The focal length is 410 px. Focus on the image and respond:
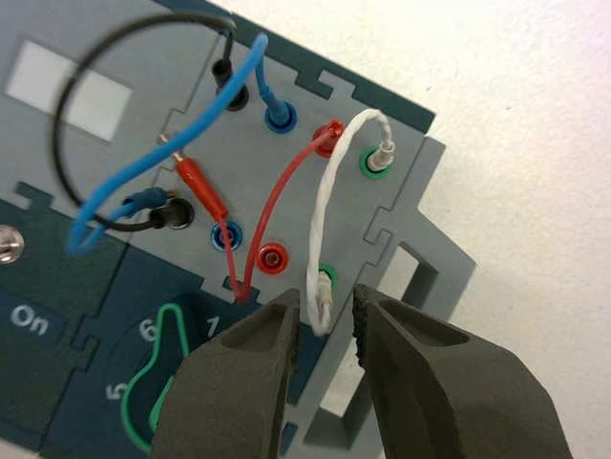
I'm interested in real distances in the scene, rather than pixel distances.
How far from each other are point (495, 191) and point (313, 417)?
0.18 m

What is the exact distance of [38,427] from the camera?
0.602ft

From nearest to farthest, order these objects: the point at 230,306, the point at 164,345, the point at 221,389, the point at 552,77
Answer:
the point at 221,389 → the point at 164,345 → the point at 230,306 → the point at 552,77

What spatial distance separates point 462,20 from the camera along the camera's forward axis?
258 millimetres

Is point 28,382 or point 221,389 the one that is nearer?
point 221,389

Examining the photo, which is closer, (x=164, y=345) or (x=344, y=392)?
(x=164, y=345)

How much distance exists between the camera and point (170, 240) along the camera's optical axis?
0.18 meters

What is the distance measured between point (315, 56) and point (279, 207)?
0.219ft

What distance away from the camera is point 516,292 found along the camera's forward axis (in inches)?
10.84

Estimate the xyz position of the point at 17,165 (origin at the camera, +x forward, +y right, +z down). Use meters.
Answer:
(0.173, -0.125, -0.028)

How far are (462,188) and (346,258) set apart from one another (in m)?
0.13

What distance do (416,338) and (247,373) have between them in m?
0.04

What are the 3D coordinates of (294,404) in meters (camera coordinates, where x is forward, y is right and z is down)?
(0.187, -0.005, 0.081)

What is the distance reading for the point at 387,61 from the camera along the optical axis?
25.9 centimetres

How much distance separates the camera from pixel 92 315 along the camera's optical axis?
0.18 meters

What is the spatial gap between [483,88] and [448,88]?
23 millimetres

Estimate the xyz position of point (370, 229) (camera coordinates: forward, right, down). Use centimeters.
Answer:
(18.1, 2.9, 0.0)

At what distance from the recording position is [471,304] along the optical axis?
27.5 cm

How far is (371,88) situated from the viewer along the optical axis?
0.18 metres

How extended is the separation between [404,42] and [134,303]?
0.22 meters

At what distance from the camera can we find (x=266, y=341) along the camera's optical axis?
0.09m

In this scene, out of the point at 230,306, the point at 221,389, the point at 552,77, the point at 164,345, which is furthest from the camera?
the point at 552,77

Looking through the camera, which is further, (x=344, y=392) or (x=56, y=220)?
(x=344, y=392)
